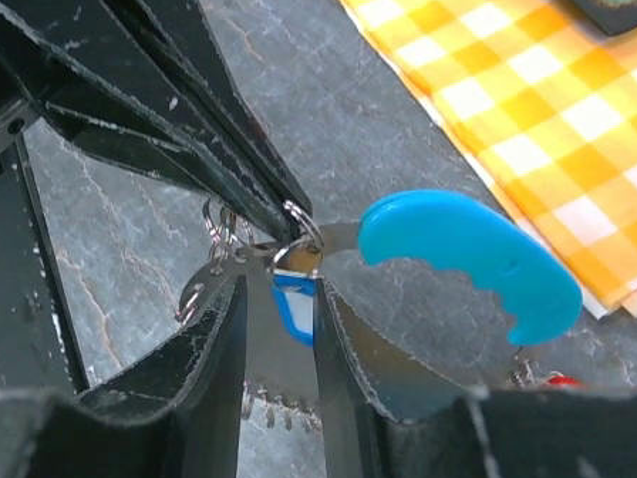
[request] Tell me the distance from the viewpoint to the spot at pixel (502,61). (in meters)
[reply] 0.357 meters.
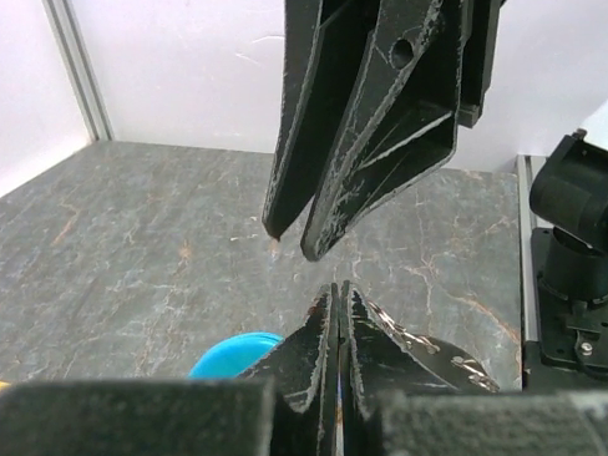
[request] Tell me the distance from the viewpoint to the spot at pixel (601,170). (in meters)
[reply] 0.358 meters.
